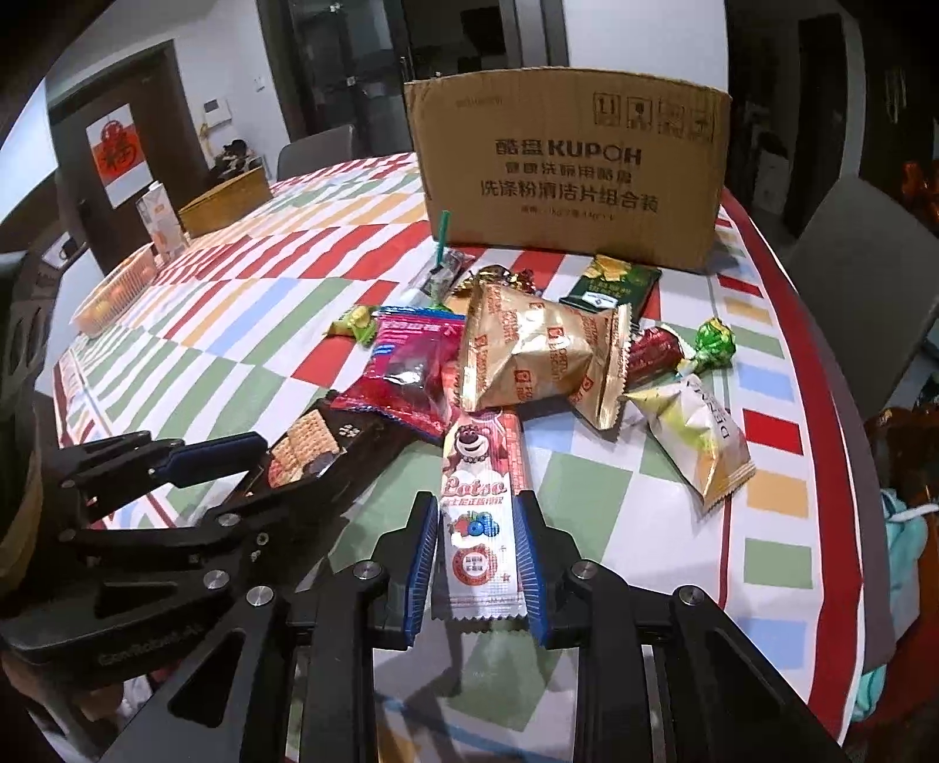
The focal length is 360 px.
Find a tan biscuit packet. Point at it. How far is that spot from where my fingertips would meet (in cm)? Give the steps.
Where the fingertips would meet: pixel (477, 503), depth ≈ 12.9 cm
Tan biscuit packet: pixel (526, 348), depth ≈ 14.2 cm
Forward = object depth - fingertip depth = 14.2 - 12.9 = 1.3 cm
Right of the fingertips ≈ 2.0 cm
Down from the fingertips ≈ -5.9 cm
Straight-line distance = √(forward² + right² + down²) = √(1.3² + 2.0² + (-5.9)²) = 6.4 cm
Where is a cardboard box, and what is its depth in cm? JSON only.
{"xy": [572, 160], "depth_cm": 20.1}
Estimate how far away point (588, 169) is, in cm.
20.2
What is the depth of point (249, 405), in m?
0.202
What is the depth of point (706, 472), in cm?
11.6
